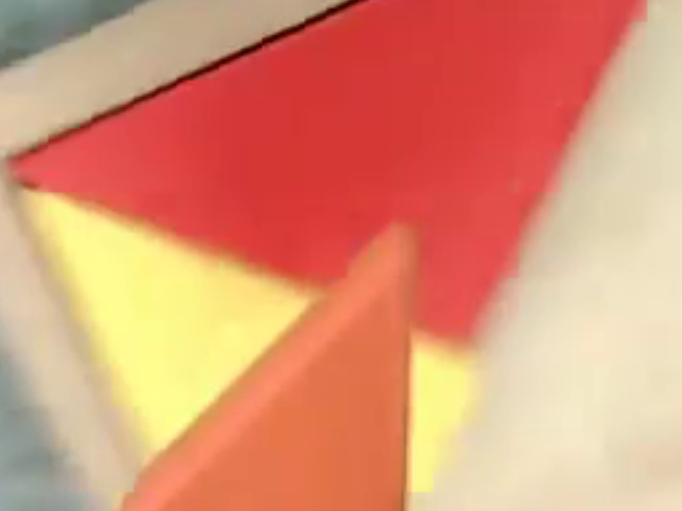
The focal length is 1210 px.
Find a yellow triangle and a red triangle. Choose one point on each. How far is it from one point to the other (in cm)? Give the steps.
Yellow triangle: pixel (177, 317), depth ≈ 17.0 cm
Red triangle: pixel (421, 108), depth ≈ 15.7 cm
Offset in the image plane ≈ 4.1 cm
Depth offset = 17.0 - 15.7 = 1.3 cm
Total distance = √(offset in the image plane² + depth offset²) = √(4.1² + 1.3²) = 4.3 cm
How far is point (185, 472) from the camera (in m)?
0.11
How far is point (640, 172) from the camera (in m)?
0.17
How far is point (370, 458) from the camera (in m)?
0.11
